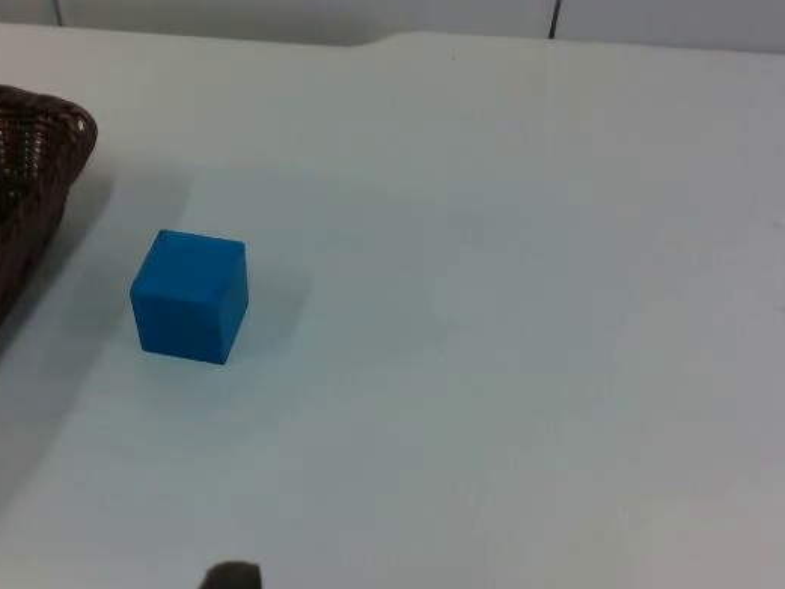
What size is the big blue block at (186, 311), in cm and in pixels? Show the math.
True size ≈ 6.7 cm
Opposite edges: (179, 355), (199, 235)
Apparent size = √((199 − 179)² + (355 − 235)²) = 122 px
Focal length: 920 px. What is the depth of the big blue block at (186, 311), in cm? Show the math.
Depth = focal length × true size ÷ apparent size = 920 × 6.7 ÷ 122 = 50.5 cm
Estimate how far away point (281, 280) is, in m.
0.551
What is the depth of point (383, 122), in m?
0.656
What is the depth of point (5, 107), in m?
0.556
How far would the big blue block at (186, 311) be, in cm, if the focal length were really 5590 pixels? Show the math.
Depth = focal length × true size ÷ apparent size = 5590 × 6.7 ÷ 122 = 307.0 cm
